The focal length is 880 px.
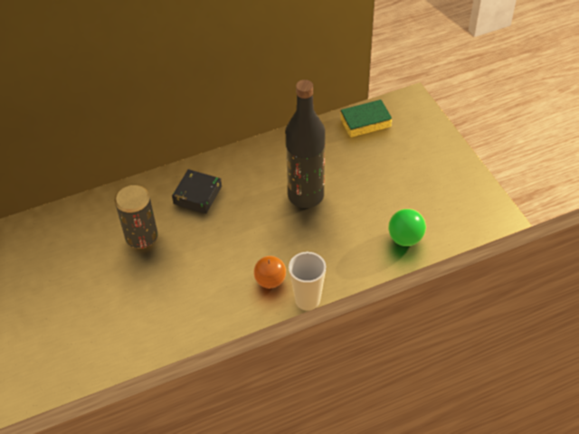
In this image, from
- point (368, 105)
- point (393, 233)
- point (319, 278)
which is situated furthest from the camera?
point (368, 105)

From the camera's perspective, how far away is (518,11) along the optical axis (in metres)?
3.25

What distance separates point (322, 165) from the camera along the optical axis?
5.618 feet

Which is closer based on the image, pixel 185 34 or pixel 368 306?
pixel 368 306

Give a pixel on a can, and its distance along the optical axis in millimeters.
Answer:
[137, 216], 1650 millimeters

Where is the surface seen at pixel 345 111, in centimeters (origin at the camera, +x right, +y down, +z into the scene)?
(12.1, -23.0, 191.6)

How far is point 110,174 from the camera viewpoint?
219.5 centimetres

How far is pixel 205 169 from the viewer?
6.097 ft

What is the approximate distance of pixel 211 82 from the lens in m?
2.11

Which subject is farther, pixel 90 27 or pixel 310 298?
pixel 90 27

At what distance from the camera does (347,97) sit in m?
2.34

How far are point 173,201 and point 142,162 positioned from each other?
1.473 feet

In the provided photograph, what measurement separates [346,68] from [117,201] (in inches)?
33.41

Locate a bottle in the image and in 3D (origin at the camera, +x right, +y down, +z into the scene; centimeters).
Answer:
(305,151), at (3.0, -12.3, 165.5)

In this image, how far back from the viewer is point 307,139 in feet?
5.37

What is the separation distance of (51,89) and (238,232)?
0.55 meters

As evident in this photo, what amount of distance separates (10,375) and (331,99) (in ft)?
3.74

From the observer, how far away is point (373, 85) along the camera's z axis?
118.99 inches

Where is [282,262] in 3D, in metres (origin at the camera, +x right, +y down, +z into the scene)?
(-0.013, 0.086, 1.653)
